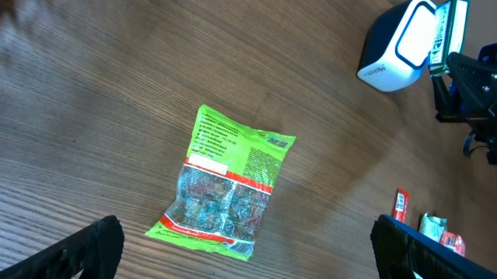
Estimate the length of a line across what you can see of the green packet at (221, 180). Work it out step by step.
Real span: about 15.8 cm
Opposite edges: (196, 248), (243, 125)
Apparent span = sqrt((243 - 196)^2 + (248 - 125)^2) = 132 px
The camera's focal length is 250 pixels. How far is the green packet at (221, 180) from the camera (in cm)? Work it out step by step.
Depth = focal length * real span / apparent span = 250 * 15.8 / 132 = 29.9 cm
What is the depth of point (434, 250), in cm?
6.6
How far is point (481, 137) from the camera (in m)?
0.373
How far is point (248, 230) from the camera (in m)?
0.317
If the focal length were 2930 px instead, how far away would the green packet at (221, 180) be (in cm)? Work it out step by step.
Depth = focal length * real span / apparent span = 2930 * 15.8 / 132 = 350.7 cm
